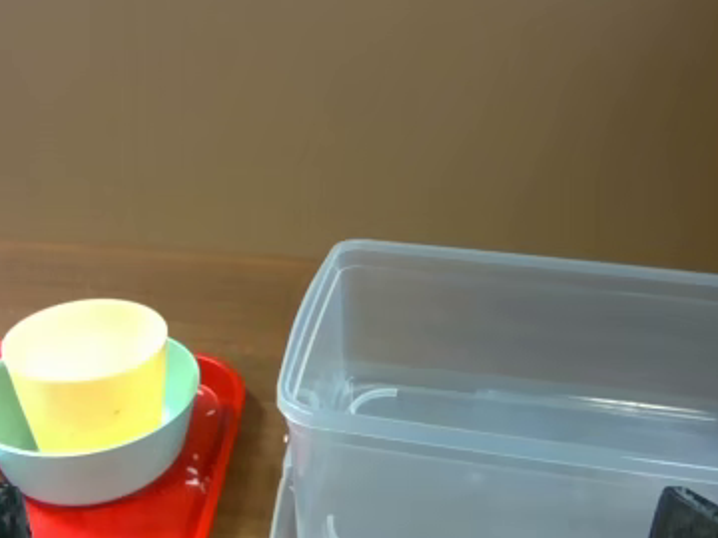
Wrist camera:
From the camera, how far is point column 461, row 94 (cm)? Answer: around 55.0 cm
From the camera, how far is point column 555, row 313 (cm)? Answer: around 40.8 cm
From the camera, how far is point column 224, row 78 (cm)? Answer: around 55.4 cm
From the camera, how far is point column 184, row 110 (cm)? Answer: around 56.8 cm
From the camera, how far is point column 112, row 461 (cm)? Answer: around 30.1 cm
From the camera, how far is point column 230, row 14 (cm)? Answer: around 53.2 cm
